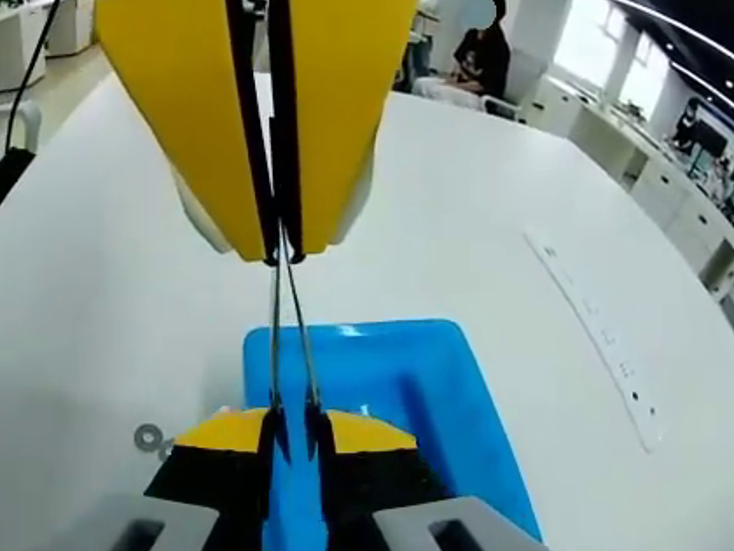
Q1. How far do you reckon the surface at x=572, y=245 is from the washers at x=152, y=438 (centimeters)? Answer in JSON.
A1. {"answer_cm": 50.3}

Q2. Which one is less deep in the scene, the surface at x=306, y=294 or the washers at x=152, y=438? Answer in JSON.
A2. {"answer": "washers at x=152, y=438"}

Q3. Next: the container at x=418, y=397 or the surface at x=572, y=245, which is closer to the camera? Answer in JSON.
A3. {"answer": "container at x=418, y=397"}

Q4. camera to the surface at x=142, y=210 distance pls
Measure in centimeters. Answer in JSON.
A4. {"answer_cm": 27.2}

Q5. What's the distance between the surface at x=306, y=294 and the container at x=418, y=397 (centimeters)? Answer in JSON.
A5. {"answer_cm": 10.8}

Q6. If I'm looking through this camera, how far away is the surface at x=13, y=261 (centimeters)? Answer in JSON.
A6. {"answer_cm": 18.7}

Q7. Seen from the camera, which is farther off, the surface at x=610, y=156 or the surface at x=250, y=347? Answer in JSON.
A7. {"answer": "surface at x=610, y=156"}

Q8. How far are the surface at x=13, y=261 and the surface at x=250, y=347 from each other (centimeters)? Answer in JSON.
A8. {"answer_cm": 22.0}

